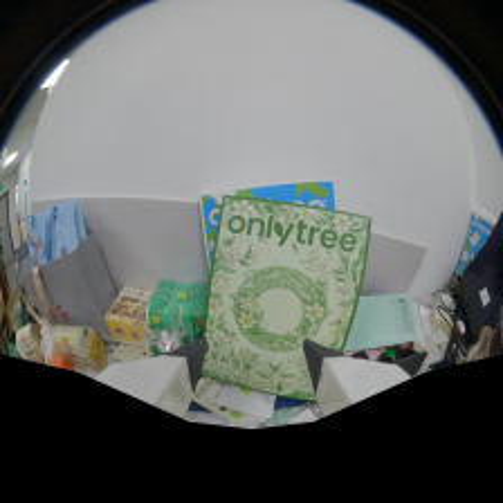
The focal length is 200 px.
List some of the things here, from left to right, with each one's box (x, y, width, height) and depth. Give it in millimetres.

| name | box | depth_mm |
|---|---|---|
| yellow tissue pack | [106, 287, 47, 57] | 293 |
| green tissue pack | [148, 281, 61, 63] | 312 |
| blue onlytree package | [202, 182, 133, 83] | 245 |

